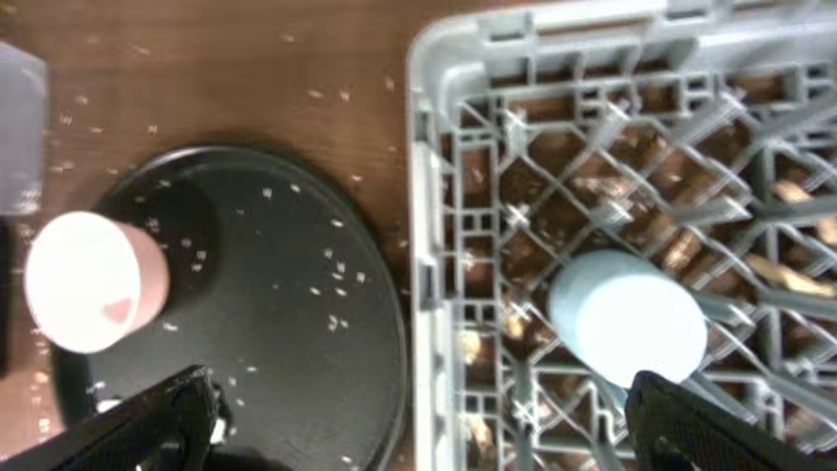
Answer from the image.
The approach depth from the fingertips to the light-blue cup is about 0.097 m.
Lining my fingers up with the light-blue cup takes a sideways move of 0.102 m to the right.
